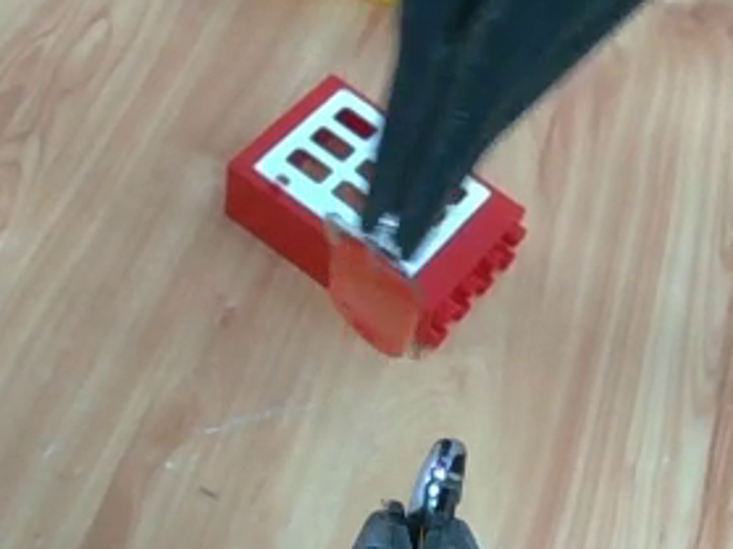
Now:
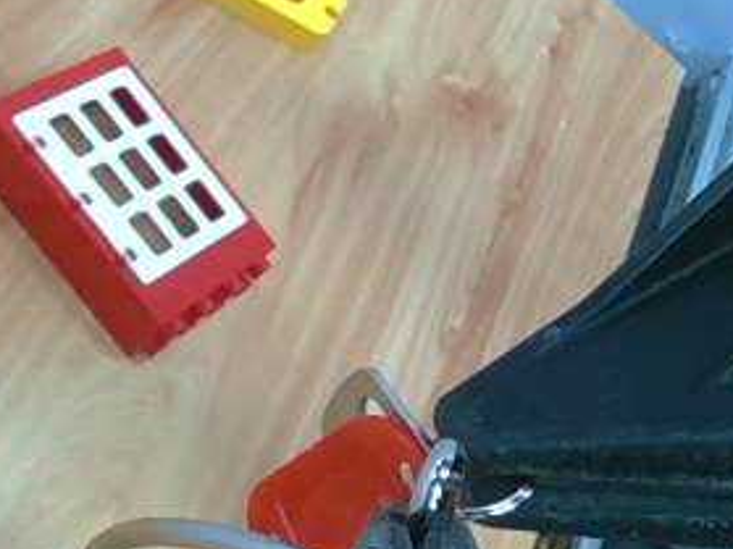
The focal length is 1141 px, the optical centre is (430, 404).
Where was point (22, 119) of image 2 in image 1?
[263, 164]
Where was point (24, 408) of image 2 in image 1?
[331, 423]
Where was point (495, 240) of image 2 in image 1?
out of view
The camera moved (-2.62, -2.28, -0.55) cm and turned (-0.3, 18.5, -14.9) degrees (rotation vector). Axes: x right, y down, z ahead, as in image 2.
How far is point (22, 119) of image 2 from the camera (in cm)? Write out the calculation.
In image 1: (263, 164)
Lens distortion: small
Without the rotation = (263, 164) rotated by (0.3, -18.5, 14.9) degrees = (-63, 45)
Shift in x = -63 − 22 = -85 px
Pixels from centre = -63 − 430 = -493 px
Depth = (focal length × move right − pixels from centre × move ahead) ÷ shift = (1141 × (-2.62) − (-493) × (-0.55)) ÷ (-85) = (-2989.42 − 271.15) ÷ (-85) = -3260.57 ÷ (-85) = 38.4 cm
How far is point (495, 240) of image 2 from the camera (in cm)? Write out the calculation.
In image 1: out of view, so can't triangulate
Depth by eye ≈ 55.4 cm
